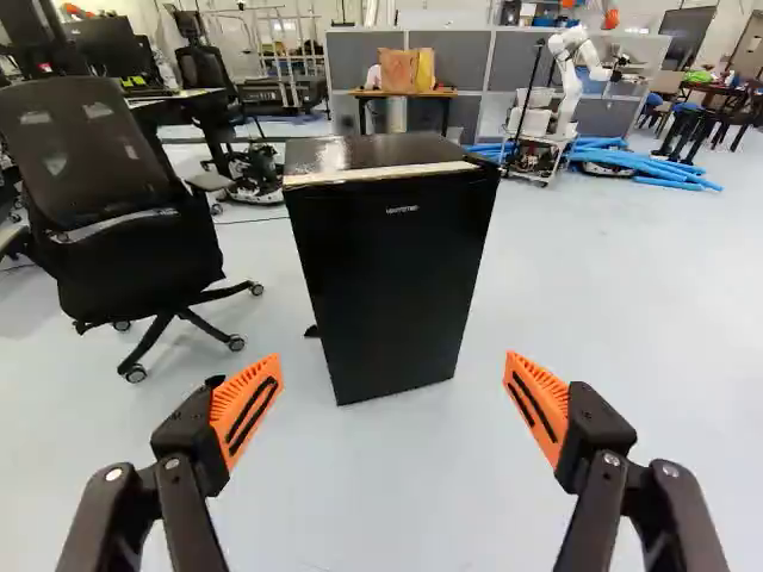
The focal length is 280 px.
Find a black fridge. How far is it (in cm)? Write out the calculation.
Position in the image: (394, 280)
Endpoints: (305, 280), (485, 237)
Size in pixels = √((485 - 305)² + (280 - 237)²) = 185 px
Physical size ≈ 44.7 cm
Depth = focal length × physical size / size in pixels = 280 × 44.7 / 185 = 67.7 cm
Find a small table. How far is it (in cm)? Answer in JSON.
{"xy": [405, 93], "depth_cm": 250.5}
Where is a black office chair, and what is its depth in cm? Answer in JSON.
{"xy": [119, 198], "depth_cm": 90.6}
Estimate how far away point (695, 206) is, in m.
2.36
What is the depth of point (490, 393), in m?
1.06
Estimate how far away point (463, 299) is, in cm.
83.1
